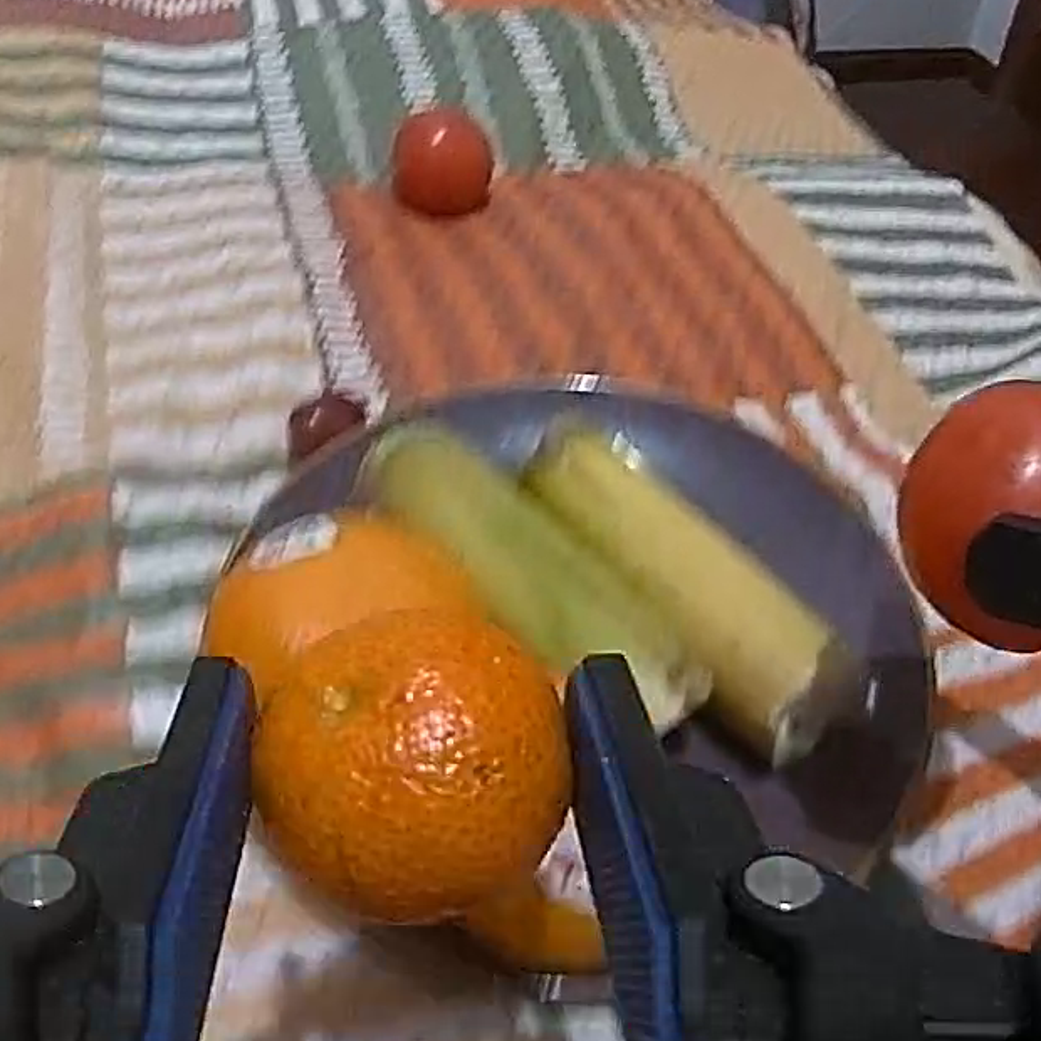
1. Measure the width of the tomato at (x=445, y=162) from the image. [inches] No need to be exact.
Approximately 2 inches.
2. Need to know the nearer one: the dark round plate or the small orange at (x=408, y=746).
The small orange is in front.
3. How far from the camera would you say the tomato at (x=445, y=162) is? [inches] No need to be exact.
About 17 inches from the camera.
